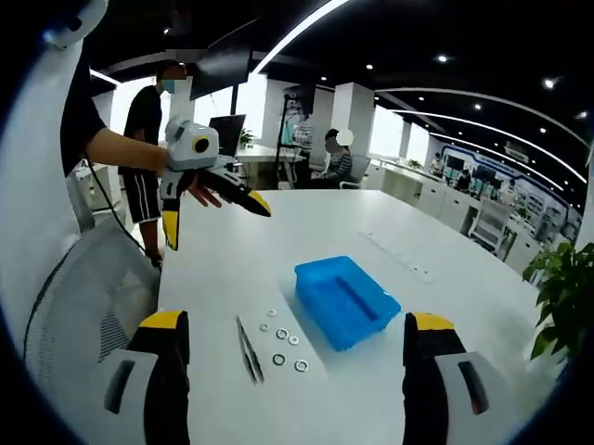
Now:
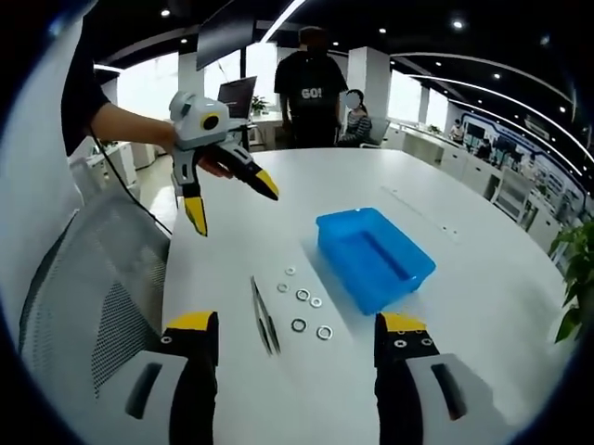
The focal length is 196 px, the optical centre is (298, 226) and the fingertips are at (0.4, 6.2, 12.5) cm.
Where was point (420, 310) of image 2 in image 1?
[387, 346]
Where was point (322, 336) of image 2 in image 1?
[299, 368]
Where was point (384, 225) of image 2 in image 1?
[356, 272]
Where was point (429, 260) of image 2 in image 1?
[395, 303]
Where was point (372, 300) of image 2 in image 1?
[344, 339]
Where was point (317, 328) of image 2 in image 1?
[295, 362]
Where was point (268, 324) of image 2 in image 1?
[253, 358]
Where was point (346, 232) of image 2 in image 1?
[321, 278]
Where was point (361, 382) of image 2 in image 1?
[334, 407]
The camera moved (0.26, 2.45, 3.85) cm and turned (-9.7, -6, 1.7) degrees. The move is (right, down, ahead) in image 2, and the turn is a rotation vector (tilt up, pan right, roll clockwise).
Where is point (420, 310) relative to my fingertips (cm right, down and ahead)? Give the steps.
Match in image 1: (387, 346)
Lens distortion: too large to triangulate
Estimated depth ≈ 22.4 cm
Right of the camera ≈ 17.7 cm
Down from the camera ≈ 12.1 cm
Offset = (right, down, depth) − fingertips = (17.7, 12.1, 22.4) − (0.4, 6.2, 12.5) = (17.3, 5.9, 9.9) cm
Between the fingers? no
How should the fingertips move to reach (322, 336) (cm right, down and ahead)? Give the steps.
Match in image 1: (299, 368)
Lens distortion: too large to triangulate
Estimated depth ≈ 20.4 cm
Right of the camera ≈ 2.9 cm
Down from the camera ≈ 12.9 cm
Offset = (right, down, depth) − fingertips = (2.9, 12.9, 20.4) − (0.4, 6.2, 12.5) = (2.5, 6.7, 7.9) cm
Between the fingers? no
